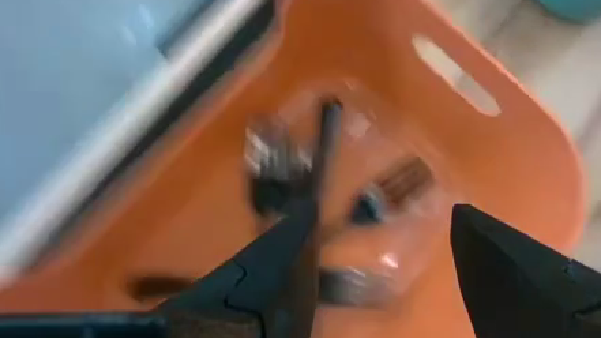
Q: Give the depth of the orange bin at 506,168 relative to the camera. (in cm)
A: 25.4 cm
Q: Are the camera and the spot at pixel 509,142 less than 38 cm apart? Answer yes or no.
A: yes
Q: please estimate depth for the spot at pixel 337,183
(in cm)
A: 31.7 cm
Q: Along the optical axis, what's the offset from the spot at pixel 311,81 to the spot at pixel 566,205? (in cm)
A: -11.2 cm
